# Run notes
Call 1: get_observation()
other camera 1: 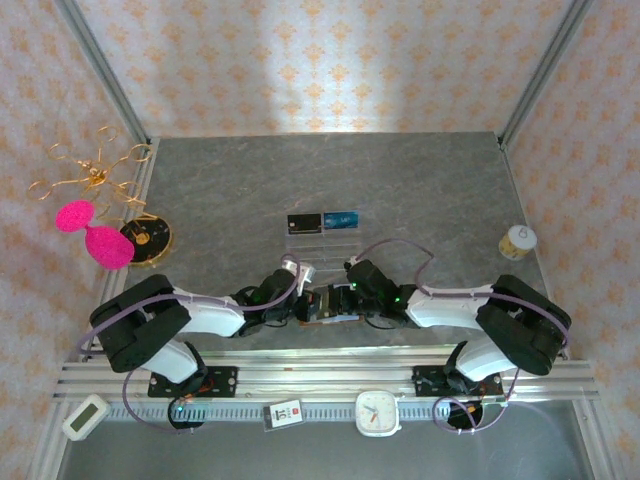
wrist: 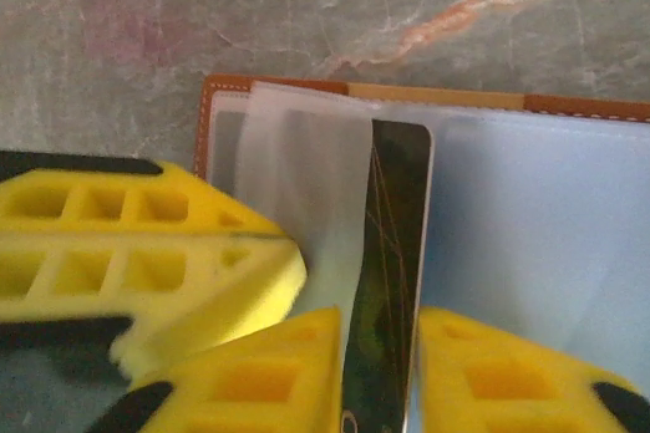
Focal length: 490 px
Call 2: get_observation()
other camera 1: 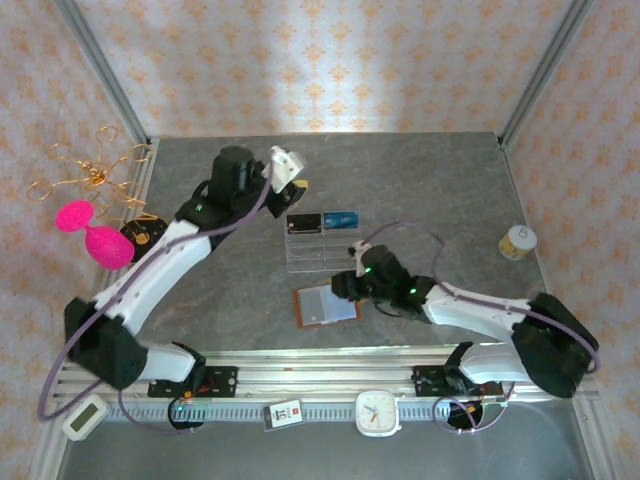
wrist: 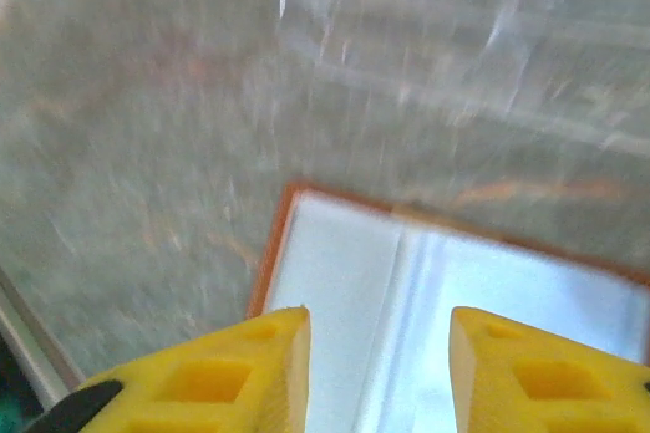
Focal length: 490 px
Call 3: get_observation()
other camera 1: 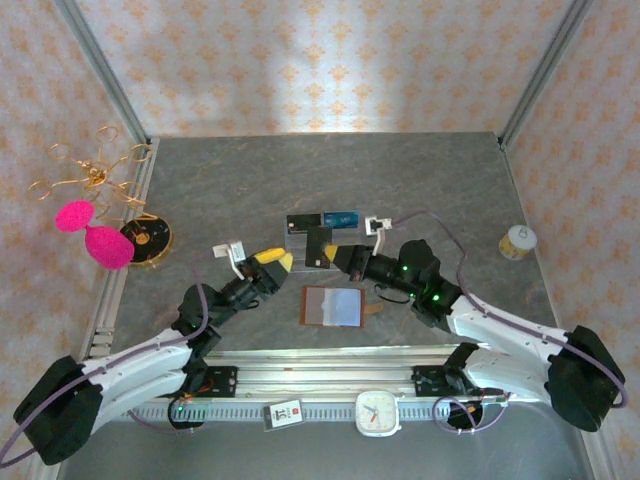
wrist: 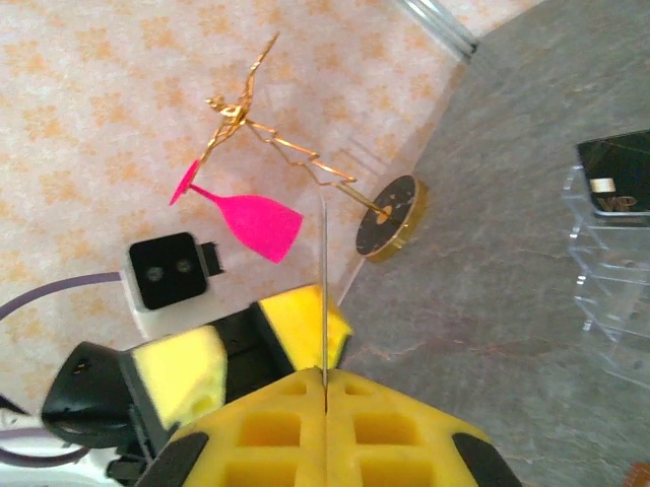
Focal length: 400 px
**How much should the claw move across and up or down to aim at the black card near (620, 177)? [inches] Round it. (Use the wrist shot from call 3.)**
The gripper is lined up with the black card near (620, 177) once it moves 6 in to the right and 0 in up.

